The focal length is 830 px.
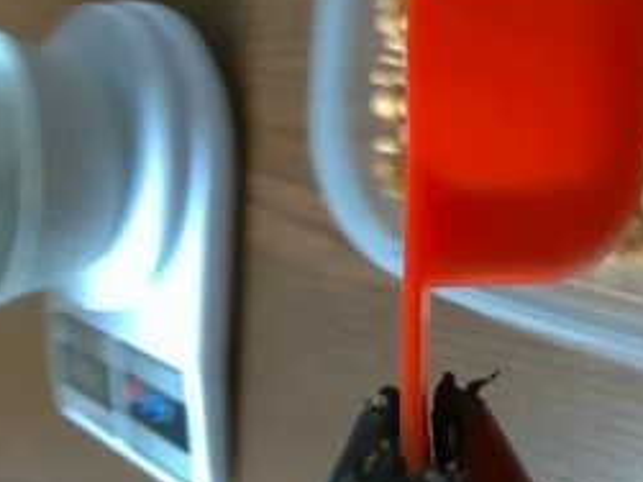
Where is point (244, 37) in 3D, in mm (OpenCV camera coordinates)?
(-32, -88, 359)

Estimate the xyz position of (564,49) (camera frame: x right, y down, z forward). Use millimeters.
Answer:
(27, -21, 90)

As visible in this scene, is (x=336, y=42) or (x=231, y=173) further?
(x=231, y=173)

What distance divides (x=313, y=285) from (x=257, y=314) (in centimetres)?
4.1

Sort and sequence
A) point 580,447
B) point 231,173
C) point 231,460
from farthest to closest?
point 231,460
point 231,173
point 580,447

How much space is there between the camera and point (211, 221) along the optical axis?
1.164 feet

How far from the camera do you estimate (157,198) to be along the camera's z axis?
1.150 ft

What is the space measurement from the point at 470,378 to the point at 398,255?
0.308 feet

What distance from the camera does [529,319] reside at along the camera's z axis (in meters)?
0.166

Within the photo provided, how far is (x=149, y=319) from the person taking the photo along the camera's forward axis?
387 millimetres

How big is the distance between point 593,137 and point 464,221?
0.058ft

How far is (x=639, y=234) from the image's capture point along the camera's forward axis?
0.552 feet

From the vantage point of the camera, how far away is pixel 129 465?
460mm

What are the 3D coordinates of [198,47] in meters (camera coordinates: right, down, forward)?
(-0.053, -0.085, 0.363)

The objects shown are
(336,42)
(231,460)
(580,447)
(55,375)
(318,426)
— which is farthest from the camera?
(55,375)

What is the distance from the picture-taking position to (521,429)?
0.259 metres

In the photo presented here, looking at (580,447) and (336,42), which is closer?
(336,42)

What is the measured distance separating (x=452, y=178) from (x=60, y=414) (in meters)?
0.480

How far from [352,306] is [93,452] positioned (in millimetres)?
245

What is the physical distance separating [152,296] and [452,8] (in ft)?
1.013

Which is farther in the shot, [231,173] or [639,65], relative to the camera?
[231,173]

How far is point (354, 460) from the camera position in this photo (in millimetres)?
87

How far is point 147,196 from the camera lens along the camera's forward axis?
35.4 centimetres
